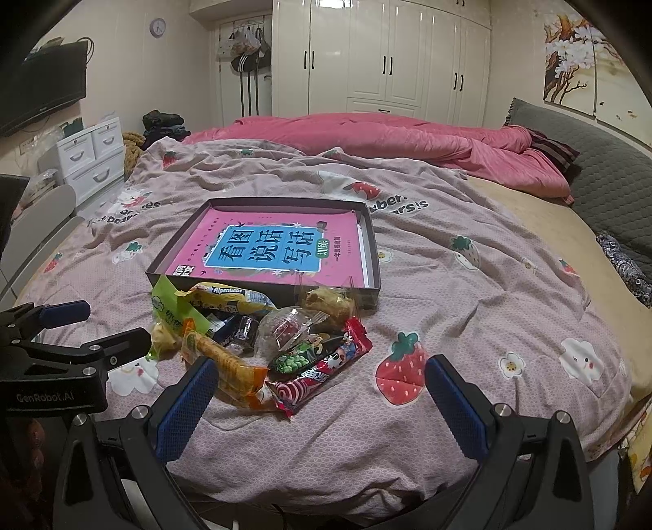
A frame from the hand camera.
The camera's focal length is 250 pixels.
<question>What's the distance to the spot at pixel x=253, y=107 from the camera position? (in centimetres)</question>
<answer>262.6 cm</answer>
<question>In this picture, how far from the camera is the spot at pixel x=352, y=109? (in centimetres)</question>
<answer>216.2 cm</answer>
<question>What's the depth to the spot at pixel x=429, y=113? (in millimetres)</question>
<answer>2079 mm</answer>
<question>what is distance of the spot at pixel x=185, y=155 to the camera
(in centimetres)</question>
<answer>64.1 cm</answer>
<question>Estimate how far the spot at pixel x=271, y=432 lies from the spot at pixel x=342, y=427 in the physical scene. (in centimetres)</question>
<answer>6.1 cm</answer>
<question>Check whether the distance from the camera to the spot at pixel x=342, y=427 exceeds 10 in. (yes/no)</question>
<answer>No</answer>
